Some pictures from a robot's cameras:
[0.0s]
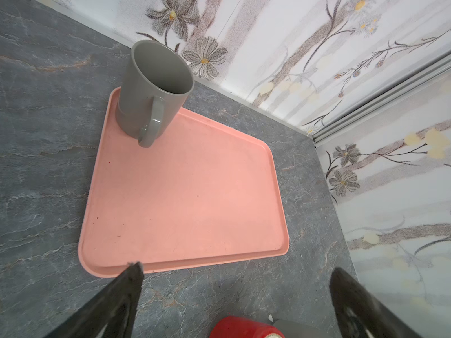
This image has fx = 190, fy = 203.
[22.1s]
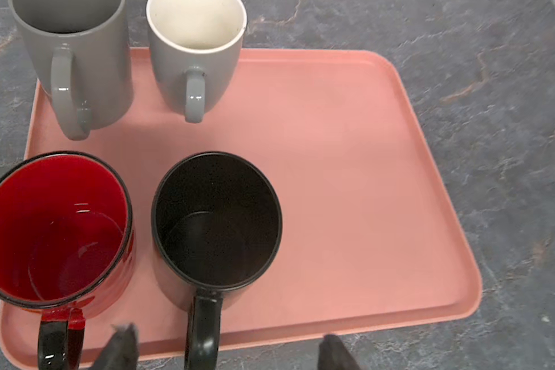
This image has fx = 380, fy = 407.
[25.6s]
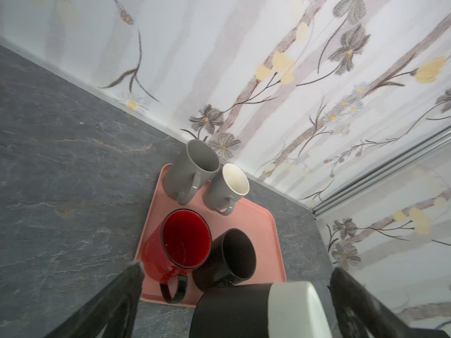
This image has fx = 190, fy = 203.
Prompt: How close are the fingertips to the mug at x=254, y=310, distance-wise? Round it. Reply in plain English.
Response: The fingertips are 8 cm from the mug at x=254, y=310.

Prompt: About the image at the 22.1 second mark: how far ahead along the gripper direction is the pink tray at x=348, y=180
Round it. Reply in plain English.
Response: The pink tray at x=348, y=180 is 24 cm ahead.

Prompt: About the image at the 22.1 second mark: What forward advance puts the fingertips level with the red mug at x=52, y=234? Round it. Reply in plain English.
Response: Approximately 17 cm.

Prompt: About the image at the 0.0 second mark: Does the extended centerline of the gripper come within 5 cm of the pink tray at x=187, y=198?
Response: No

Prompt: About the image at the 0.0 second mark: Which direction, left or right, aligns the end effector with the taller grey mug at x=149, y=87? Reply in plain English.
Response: Left, judging by the image.

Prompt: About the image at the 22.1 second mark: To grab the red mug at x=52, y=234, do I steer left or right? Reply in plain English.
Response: Pretty sure it's left.

